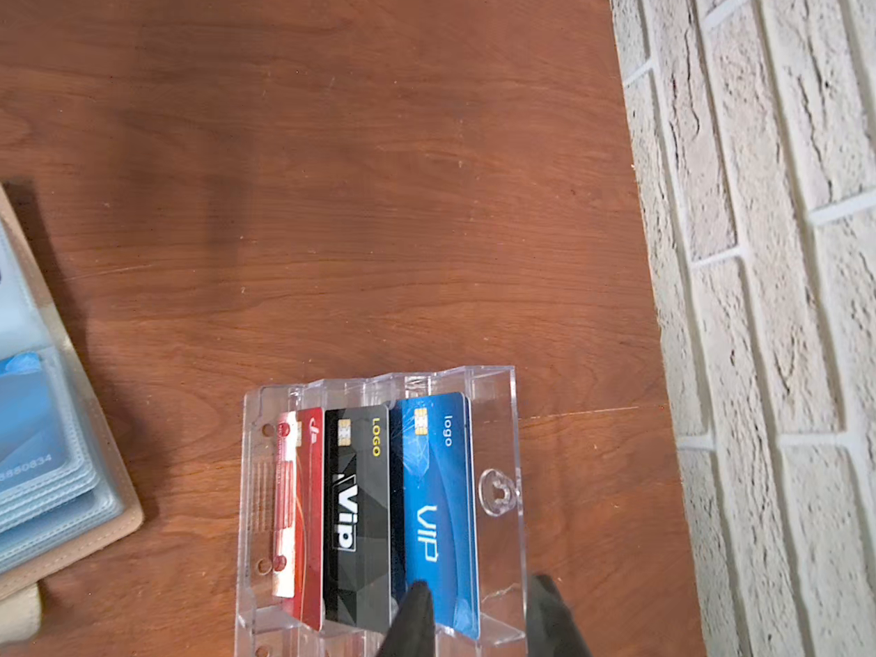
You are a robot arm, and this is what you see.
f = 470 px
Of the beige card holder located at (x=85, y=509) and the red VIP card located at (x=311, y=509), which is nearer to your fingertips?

red VIP card

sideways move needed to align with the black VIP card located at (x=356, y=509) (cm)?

5.6 to the left

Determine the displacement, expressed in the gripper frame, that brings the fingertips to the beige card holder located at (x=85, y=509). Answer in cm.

16.3 to the left, 5.4 down, 7.7 forward

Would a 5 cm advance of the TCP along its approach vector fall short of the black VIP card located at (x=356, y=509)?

yes

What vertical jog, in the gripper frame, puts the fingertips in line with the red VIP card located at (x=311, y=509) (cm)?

7.0 down

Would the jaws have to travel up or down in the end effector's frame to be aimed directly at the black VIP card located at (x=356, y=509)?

down

